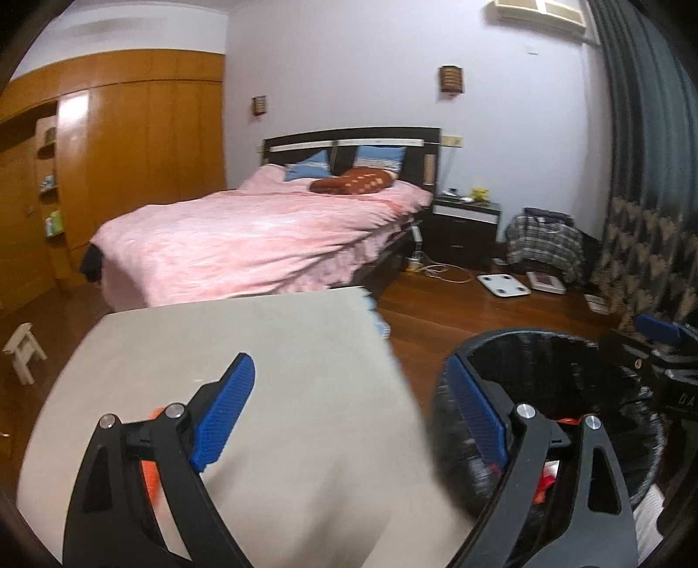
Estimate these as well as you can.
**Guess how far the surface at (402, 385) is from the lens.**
0.302 m

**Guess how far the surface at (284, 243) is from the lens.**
0.829 m

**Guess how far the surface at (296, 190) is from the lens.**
1.865 m

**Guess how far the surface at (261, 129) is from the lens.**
2.687 m

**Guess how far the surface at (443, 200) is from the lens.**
1.773 m

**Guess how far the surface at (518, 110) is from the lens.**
1.465 m

